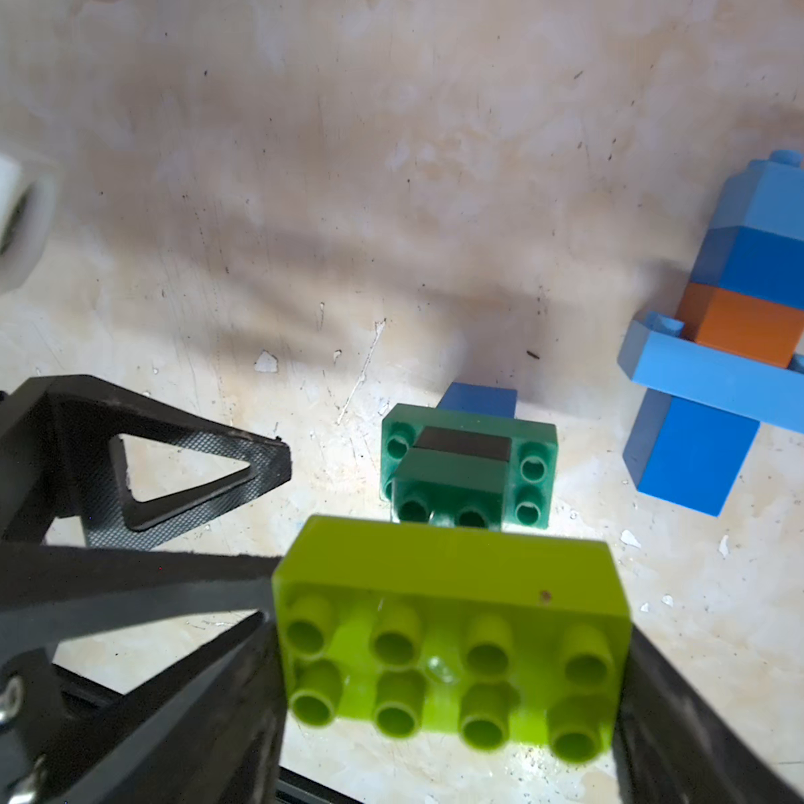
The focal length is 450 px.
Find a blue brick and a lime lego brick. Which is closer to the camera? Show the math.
Blue brick: pixel (691, 442), depth ≈ 17.1 cm
Lime lego brick: pixel (445, 629), depth ≈ 8.0 cm
Depths: 8.0 < 17.1
Answer: lime lego brick
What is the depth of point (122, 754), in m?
0.10
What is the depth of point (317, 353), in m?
0.23
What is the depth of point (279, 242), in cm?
21.8
